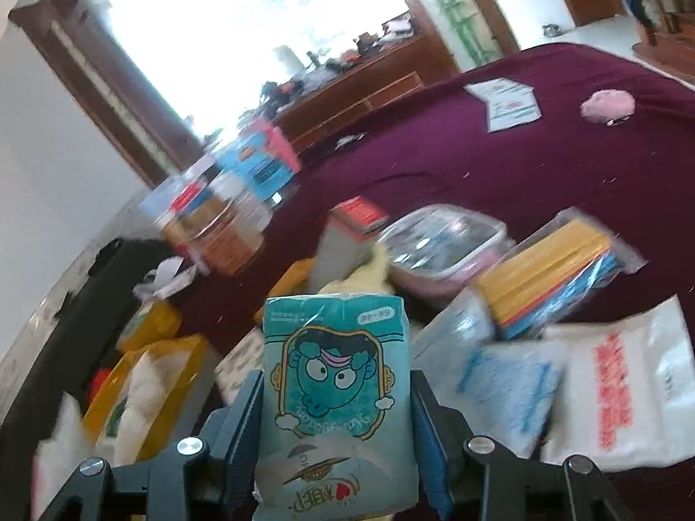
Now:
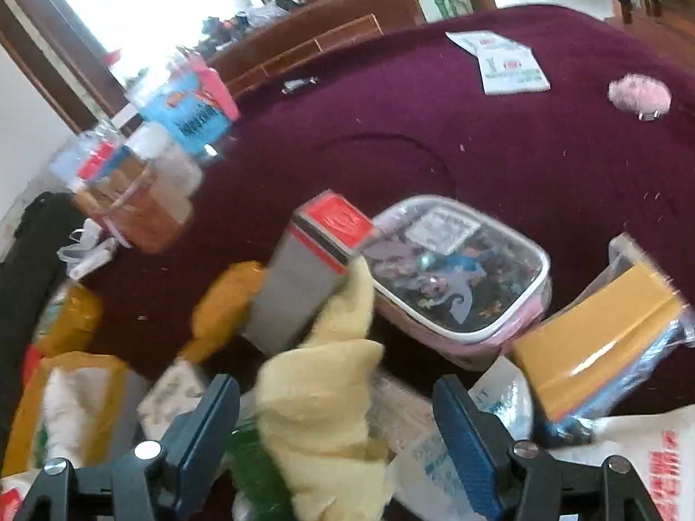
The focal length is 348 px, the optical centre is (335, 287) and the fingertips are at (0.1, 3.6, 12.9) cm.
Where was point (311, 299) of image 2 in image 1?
[344, 265]
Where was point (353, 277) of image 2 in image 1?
[373, 253]
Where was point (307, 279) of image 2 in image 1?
[340, 249]
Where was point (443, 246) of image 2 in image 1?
[434, 232]
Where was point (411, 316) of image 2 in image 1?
[408, 272]
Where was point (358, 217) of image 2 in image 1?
[376, 209]
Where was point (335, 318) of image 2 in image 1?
[358, 271]
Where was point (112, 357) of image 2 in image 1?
[196, 335]
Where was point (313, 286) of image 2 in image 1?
[345, 255]
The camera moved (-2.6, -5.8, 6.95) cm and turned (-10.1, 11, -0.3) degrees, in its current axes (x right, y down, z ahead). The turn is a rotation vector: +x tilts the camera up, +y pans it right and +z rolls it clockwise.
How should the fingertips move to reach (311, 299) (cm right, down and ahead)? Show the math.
In image 1: (344, 265)
Lens distortion: small
Without the rotation = (344, 265) rotated by (10.1, -11, 0.3) degrees = (276, 201)
Shift in y = 201 - 299 = -98 px
Pixels from centre = 201 - 287 = -86 px
Depth = (focal length * move down - pixels from centre * move ahead) / shift = (348 * (-5.8) - (-86) * 6.95) / (-98) = (-2018.4 - (-597.7)) / (-98) = -1420.7 / (-98) = 14.5 cm
Right of the camera = (x - centre x) * depth / focal length = (311 - 335) * 14.5 / 348 = -1.0 cm
Down from the camera = (y - centre y) * depth / focal length = (299 - 287) * 14.5 / 348 = 0.5 cm
Offset = (right, down, depth) - fingertips = (-1.0, 0.5, 14.5) - (0.1, 3.6, 12.9) = (-1.1, -3.1, 1.6) cm
Between the fingers? no
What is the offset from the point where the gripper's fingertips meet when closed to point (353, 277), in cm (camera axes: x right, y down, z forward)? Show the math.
In image 1: (373, 253)
Lens distortion: small
Without the rotation = (373, 253) rotated by (10.1, -11, 0.3) degrees = (306, 189)
Shift in y = 189 - 277 = -88 px
Pixels from centre = 189 - 287 = -98 px
Depth = (focal length * move down - pixels from centre * move ahead) / shift = (348 * (-5.8) - (-98) * 6.95) / (-88) = (-2018.4 - (-681.1)) / (-88) = -1337.3 / (-88) = 15.2 cm
Right of the camera = (x - centre x) * depth / focal length = (353 - 335) * 15.2 / 348 = 0.8 cm
Down from the camera = (y - centre y) * depth / focal length = (277 - 287) * 15.2 / 348 = -0.4 cm
Offset = (right, down, depth) - fingertips = (0.8, -0.4, 15.2) - (0.1, 3.6, 12.9) = (0.7, -4.0, 2.3) cm
Between the fingers? no
